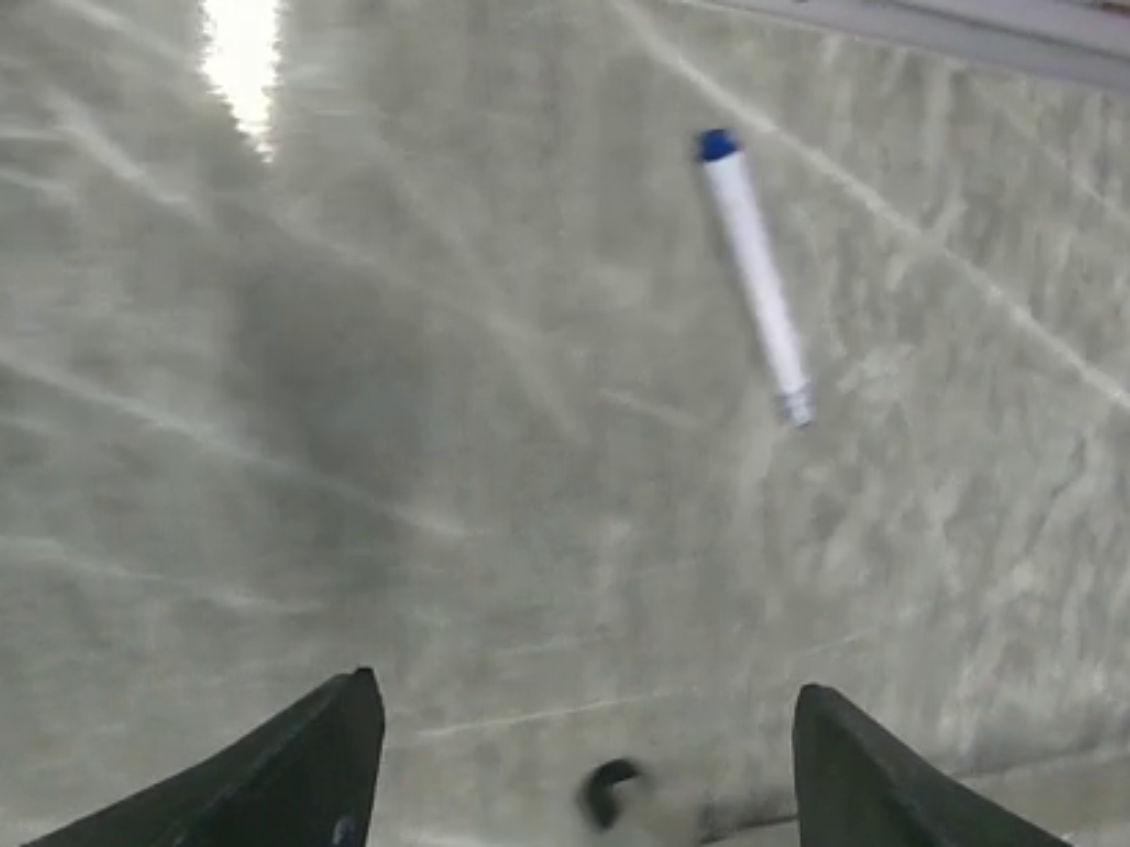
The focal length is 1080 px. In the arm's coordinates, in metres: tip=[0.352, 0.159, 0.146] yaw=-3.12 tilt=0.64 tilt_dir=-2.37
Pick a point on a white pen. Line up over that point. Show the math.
White pen: at (718, 149)
Going straight down, the gripper lands at: (344, 427)
Offset right in the picture: about 0.095 m
Offset up in the picture: about 0.059 m
Picture right, in the arm's axes = (cos(yaw), sin(yaw)) = (cos(-3.12), sin(-3.12)) = (-1.000, -0.022)
Picture up, in the arm's axes = (-sin(yaw), cos(yaw)) = (0.022, -1.000)
Move = offset right * picture right + offset up * picture up = 0.095 * (-1.000, -0.022) + 0.059 * (0.022, -1.000) = (-0.094, -0.061) m
Goal = tip + move = (0.352, 0.159) + (-0.094, -0.061) = (0.258, 0.098) m
Length of the move = sqrt((-0.094)^2 + (-0.061)^2) = 0.112 m
Lined up before the move (within 0.02 m)? 0.112 >= 0.02, so no
